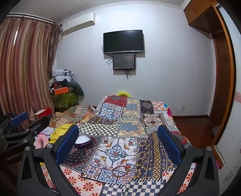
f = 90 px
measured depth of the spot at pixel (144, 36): 4.4 ft
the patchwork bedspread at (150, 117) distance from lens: 2.6 ft
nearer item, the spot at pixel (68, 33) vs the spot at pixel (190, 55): the spot at pixel (190, 55)
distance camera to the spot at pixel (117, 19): 4.3 ft
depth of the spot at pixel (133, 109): 3.0 ft
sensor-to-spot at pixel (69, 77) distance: 5.4 ft
